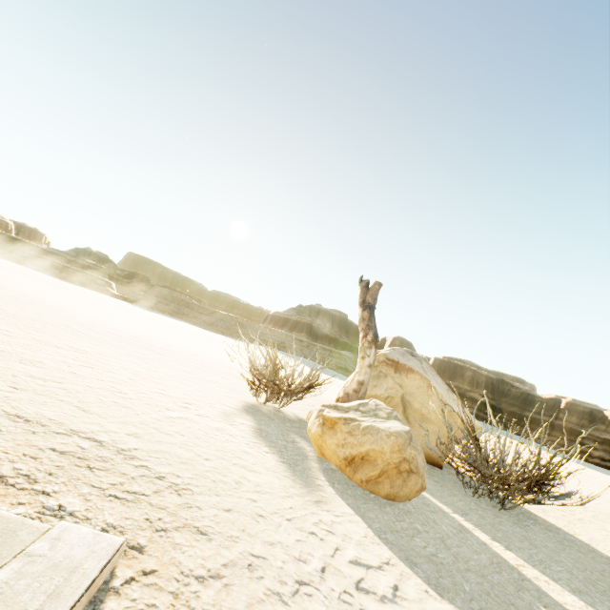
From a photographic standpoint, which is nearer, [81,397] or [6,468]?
[6,468]

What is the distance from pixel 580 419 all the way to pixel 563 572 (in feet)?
306

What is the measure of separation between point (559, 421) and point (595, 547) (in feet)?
300

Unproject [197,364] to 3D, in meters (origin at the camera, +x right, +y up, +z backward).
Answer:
(-2.40, -1.34, -6.84)

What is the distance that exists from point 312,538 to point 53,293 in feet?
59.5

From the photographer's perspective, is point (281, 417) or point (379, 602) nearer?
point (379, 602)

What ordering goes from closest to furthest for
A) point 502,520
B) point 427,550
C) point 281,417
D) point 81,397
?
point 427,550, point 81,397, point 502,520, point 281,417

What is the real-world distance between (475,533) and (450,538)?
0.45 metres

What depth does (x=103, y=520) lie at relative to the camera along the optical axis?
1160mm

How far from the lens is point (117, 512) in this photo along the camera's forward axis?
123cm

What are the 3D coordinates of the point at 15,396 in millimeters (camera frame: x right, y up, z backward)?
(-1858, -591, -1959)

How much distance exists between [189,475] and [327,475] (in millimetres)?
1261

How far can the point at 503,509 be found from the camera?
11.0 feet

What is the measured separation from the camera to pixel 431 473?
13.3ft

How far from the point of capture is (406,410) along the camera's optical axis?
4.88 metres

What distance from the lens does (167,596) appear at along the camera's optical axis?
942 millimetres

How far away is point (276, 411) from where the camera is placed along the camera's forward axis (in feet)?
15.1

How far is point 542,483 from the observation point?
9.97 ft

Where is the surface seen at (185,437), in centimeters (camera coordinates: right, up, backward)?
(-89, -99, -227)

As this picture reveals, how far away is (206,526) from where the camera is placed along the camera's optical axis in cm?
134

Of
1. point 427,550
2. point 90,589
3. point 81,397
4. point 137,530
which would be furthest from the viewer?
point 81,397

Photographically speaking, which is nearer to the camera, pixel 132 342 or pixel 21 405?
pixel 21 405

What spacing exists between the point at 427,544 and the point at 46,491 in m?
2.08
